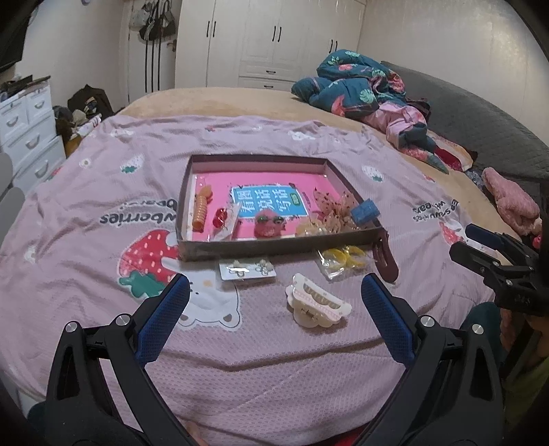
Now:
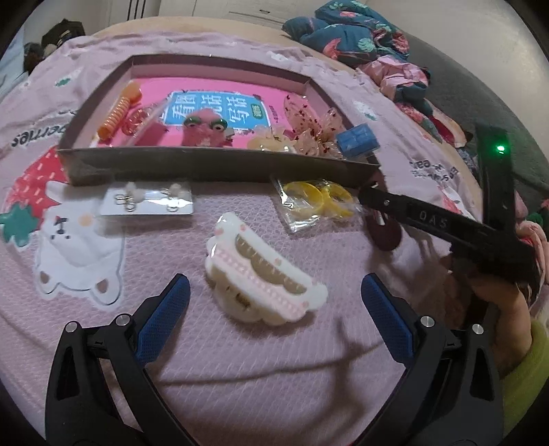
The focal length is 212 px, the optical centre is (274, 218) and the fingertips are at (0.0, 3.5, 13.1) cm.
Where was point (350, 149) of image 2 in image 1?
[360, 220]
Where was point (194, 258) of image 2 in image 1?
[279, 298]
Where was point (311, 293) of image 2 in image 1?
[342, 308]
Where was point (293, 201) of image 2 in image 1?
[328, 262]
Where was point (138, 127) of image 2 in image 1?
[225, 223]
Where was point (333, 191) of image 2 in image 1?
[352, 251]
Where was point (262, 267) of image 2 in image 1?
[317, 298]
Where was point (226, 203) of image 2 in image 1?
[291, 267]
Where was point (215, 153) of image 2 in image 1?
[282, 241]
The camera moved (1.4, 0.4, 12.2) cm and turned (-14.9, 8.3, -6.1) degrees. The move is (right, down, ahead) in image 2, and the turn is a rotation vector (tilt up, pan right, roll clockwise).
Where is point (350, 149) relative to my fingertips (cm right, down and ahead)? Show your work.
Same point in image 1: (360, 220)
Lens distortion: too large to triangulate
Depth ~ 20.5 cm
Right of the camera ~ 8.1 cm
Down from the camera ~ -7.4 cm
Offset = (right, down, depth) - fingertips = (8.1, -7.4, 20.5) - (0.0, 3.5, 13.1) = (8.1, -10.9, 7.4) cm
Between the fingers? no
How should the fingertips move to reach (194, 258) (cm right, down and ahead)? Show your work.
Same point in image 1: (279, 298)
Lens distortion: too large to triangulate
Depth ~ 12.1 cm
Right of the camera ~ -4.8 cm
Down from the camera ~ 2.4 cm
Offset = (right, down, depth) - fingertips = (-4.8, 2.4, 12.1) - (0.0, 3.5, 13.1) = (-4.8, -1.1, -1.0) cm
Between the fingers? maybe
